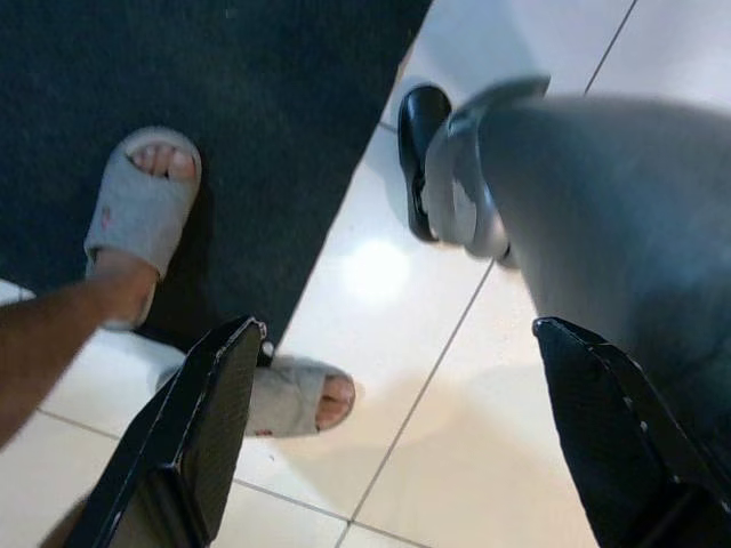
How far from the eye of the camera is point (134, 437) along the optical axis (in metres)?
0.070

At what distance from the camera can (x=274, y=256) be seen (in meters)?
0.628

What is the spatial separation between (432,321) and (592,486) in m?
0.582

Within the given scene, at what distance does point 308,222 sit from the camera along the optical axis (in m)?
0.620

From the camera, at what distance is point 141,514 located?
64 millimetres

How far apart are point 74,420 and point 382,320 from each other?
1.553 ft

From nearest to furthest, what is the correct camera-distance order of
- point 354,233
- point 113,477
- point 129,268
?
point 113,477, point 129,268, point 354,233

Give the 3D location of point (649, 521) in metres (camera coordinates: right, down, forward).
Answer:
(0.042, 0.039, 0.070)

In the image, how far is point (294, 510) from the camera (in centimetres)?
74.0

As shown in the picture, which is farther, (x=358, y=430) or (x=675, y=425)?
(x=358, y=430)

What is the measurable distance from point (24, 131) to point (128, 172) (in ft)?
0.510

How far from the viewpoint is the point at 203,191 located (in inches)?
23.83

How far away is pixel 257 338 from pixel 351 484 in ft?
2.304

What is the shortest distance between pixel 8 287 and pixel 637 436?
0.758 meters

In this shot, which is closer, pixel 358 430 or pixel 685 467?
pixel 685 467

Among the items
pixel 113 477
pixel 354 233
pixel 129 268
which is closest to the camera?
pixel 113 477

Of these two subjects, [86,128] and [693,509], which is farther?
[86,128]

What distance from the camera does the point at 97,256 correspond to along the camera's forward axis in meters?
0.531

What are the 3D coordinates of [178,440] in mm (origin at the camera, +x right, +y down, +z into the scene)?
(-29, 26, 70)

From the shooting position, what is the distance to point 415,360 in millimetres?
679

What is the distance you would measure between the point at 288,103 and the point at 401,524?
66.7 centimetres

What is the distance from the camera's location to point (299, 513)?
2.433 feet

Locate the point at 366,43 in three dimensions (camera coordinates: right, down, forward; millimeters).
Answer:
(-4, -272, 565)
